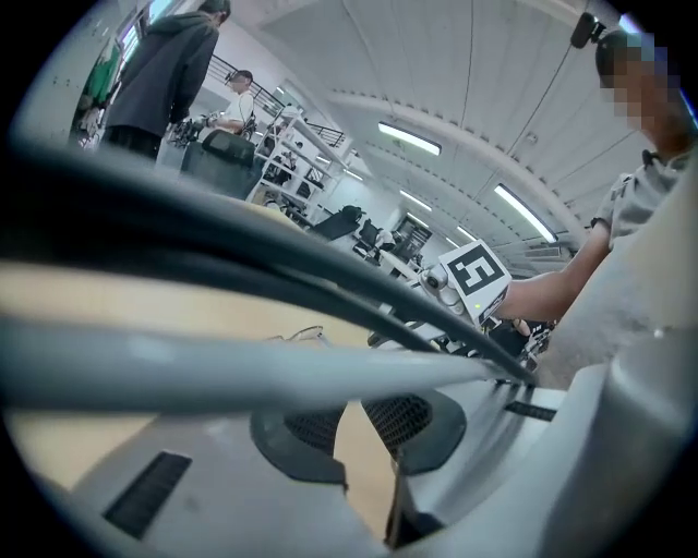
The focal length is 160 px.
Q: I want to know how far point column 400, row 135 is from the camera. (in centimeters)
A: About 225.0 centimeters.
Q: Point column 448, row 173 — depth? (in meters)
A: About 2.974 meters.
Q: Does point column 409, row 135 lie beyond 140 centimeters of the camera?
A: Yes.
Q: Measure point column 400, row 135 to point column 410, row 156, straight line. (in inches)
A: About 52.0 inches.
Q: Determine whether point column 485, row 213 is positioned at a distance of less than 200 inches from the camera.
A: Yes.
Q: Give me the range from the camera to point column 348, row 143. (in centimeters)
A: About 397.5 centimeters.
